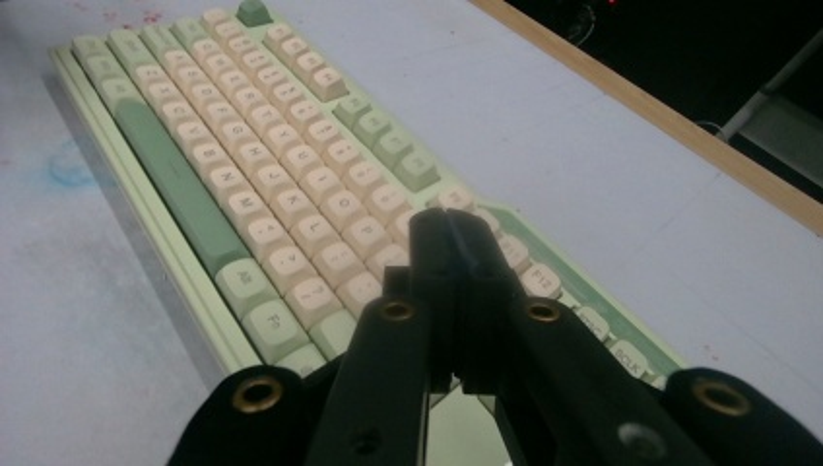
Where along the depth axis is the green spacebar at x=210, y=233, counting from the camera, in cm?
~18.0cm
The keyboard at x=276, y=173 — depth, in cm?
~20.6cm
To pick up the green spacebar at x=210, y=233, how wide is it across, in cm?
~1.6cm
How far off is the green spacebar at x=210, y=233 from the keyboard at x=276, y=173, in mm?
~44mm
